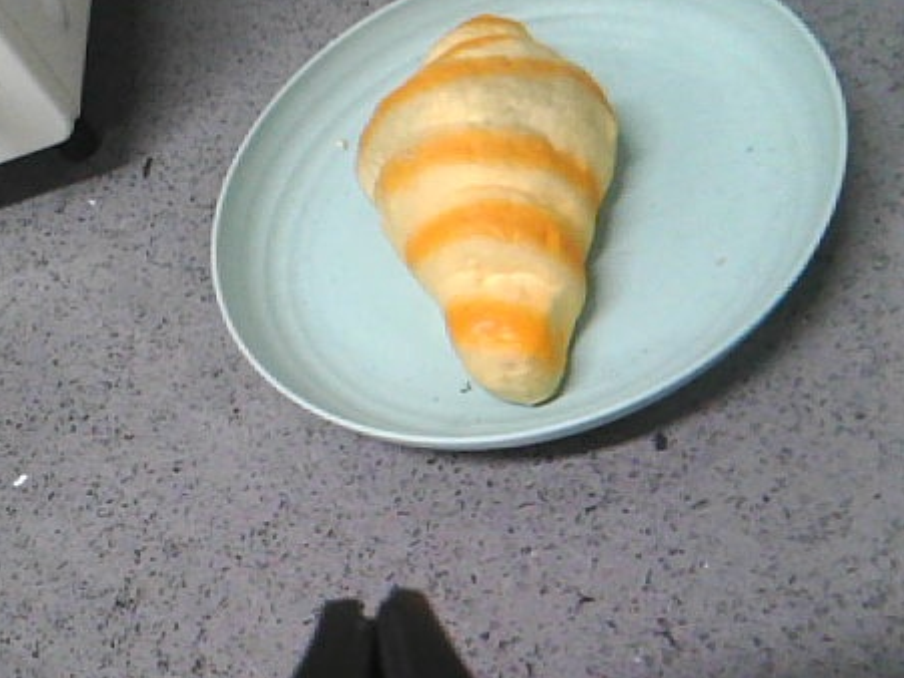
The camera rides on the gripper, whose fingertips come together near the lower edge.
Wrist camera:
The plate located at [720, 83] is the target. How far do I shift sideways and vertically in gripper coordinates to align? 11.4 cm to the right, 5.5 cm up.
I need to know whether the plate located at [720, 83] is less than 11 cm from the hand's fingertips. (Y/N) N.
